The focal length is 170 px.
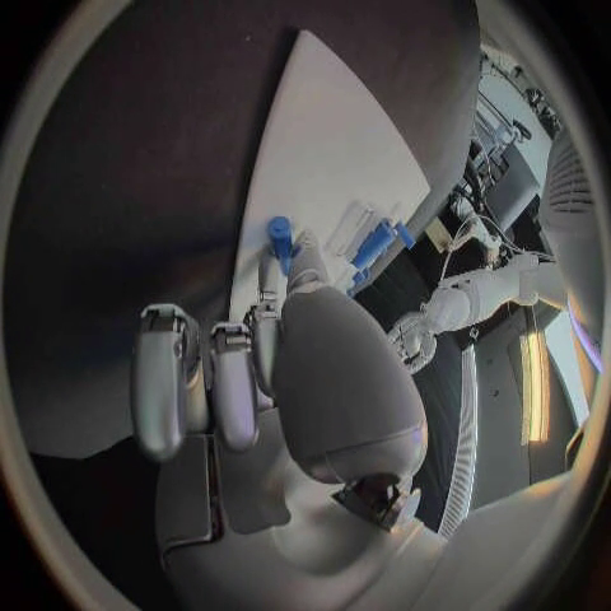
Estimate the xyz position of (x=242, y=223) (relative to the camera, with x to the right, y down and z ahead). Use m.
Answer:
(-0.035, -0.040, 0.094)

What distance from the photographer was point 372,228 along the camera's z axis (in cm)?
17.8

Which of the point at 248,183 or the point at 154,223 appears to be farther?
the point at 248,183

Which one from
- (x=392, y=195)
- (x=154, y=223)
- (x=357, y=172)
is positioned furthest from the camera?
(x=392, y=195)

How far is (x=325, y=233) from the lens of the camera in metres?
0.163

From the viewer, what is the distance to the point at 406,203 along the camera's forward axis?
0.238 meters

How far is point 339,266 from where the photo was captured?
26.1cm

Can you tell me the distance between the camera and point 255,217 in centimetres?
9.6

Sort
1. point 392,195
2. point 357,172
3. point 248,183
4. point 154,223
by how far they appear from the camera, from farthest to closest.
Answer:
1. point 392,195
2. point 357,172
3. point 248,183
4. point 154,223

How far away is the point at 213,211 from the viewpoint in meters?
0.077

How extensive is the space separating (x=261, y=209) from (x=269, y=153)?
0.095ft

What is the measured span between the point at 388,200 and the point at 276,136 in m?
0.185

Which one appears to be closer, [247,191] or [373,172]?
[247,191]

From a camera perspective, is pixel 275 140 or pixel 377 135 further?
pixel 377 135

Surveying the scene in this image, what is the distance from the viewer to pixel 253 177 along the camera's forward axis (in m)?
0.076

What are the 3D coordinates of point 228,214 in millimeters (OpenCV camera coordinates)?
(-41, -41, 85)

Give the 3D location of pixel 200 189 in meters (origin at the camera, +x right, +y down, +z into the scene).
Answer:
(-0.046, -0.043, 0.064)

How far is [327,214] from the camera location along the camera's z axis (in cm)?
14.0

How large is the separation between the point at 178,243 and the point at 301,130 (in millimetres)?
79

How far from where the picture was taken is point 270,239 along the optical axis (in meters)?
0.120

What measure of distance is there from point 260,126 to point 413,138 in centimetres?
16.1

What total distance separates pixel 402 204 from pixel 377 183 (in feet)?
0.420

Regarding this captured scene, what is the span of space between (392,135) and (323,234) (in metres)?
0.099
